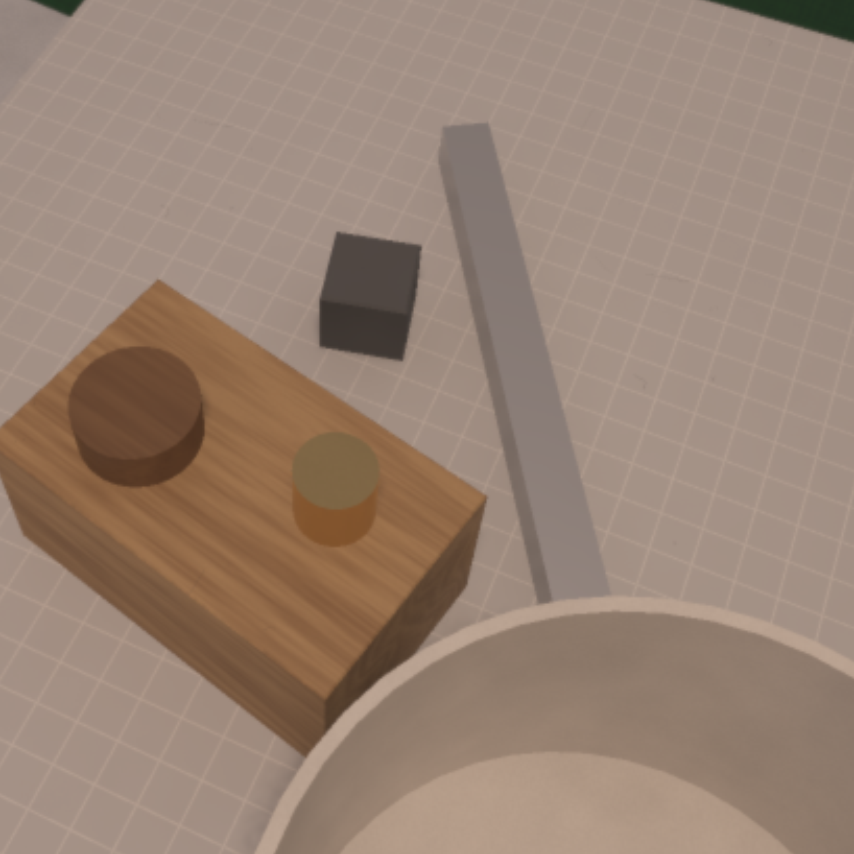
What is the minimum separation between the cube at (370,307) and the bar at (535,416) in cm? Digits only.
1.6
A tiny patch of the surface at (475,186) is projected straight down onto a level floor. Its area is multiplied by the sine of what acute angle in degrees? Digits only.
90
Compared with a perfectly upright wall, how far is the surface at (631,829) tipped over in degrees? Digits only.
90
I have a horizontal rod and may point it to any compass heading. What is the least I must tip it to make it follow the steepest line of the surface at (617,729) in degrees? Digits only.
90
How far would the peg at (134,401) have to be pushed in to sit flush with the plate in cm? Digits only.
1.3
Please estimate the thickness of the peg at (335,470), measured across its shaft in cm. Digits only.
2.0
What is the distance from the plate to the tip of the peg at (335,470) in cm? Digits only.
1.9
